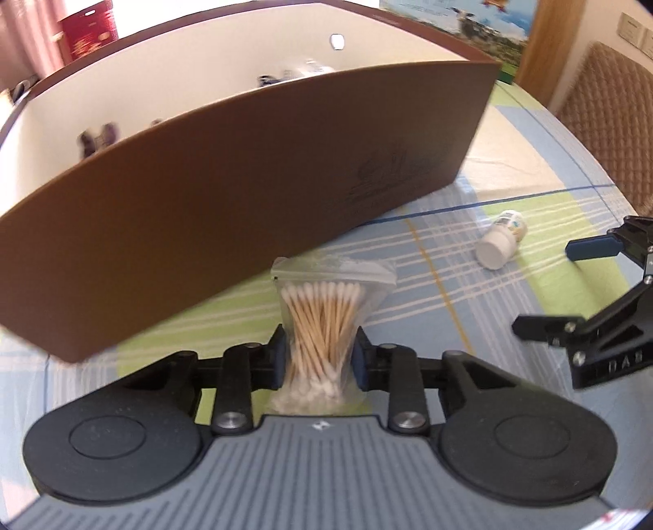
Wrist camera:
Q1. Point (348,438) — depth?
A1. around 5.5 centimetres

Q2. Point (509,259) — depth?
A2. around 19.0 centimetres

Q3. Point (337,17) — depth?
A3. around 25.8 centimetres

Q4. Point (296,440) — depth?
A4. around 5.4 centimetres

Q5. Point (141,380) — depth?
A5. around 7.3 centimetres

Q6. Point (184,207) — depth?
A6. around 11.7 centimetres

